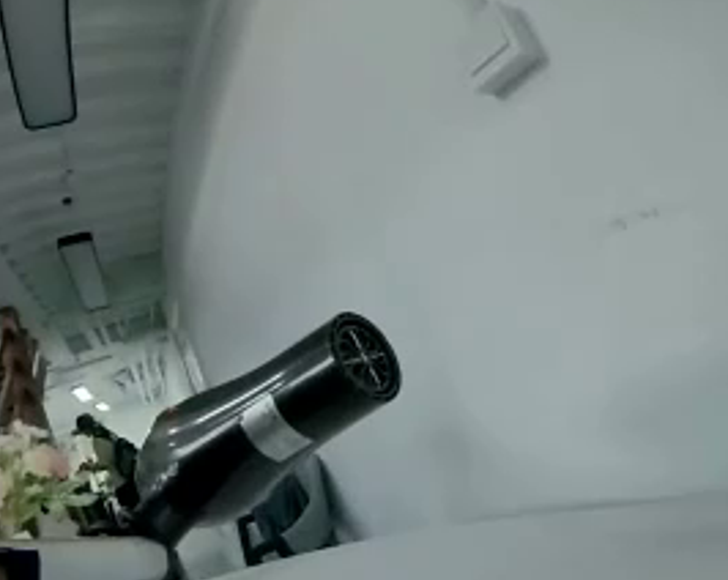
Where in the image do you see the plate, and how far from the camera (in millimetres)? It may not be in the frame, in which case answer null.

null

Find the distance between the point at 422,94 and the camera. (Unit: millimetres)

About 699 mm

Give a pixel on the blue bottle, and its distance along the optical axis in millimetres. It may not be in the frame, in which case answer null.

null

Find the dryer and give the pixel. It may not be in the frame, in which case answer null.

266,417

